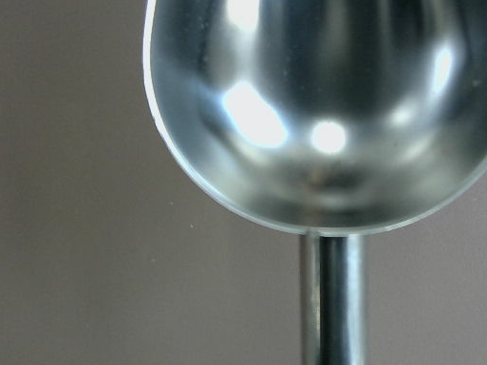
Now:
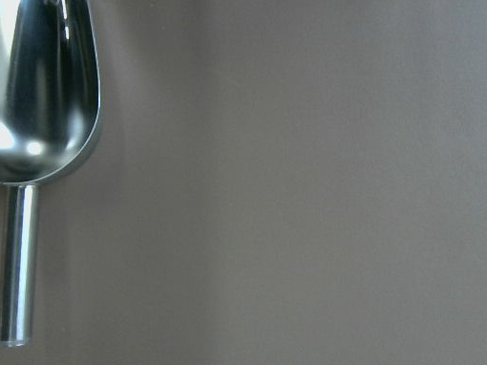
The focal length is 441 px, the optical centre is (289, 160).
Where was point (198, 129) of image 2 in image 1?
hidden
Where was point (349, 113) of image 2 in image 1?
out of view
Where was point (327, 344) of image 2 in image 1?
out of view
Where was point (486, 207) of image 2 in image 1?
out of view
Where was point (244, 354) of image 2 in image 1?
out of view
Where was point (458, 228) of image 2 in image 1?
out of view
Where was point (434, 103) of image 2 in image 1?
out of view
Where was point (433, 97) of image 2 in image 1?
out of view
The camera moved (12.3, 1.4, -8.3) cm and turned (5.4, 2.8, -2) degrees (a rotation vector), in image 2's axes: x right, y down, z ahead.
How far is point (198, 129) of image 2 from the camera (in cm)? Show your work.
In image 1: hidden, so can't triangulate
Depth ≈ 30.7 cm
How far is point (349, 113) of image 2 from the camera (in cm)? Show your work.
In image 1: out of view, so can't triangulate
Depth ≈ 30.7 cm
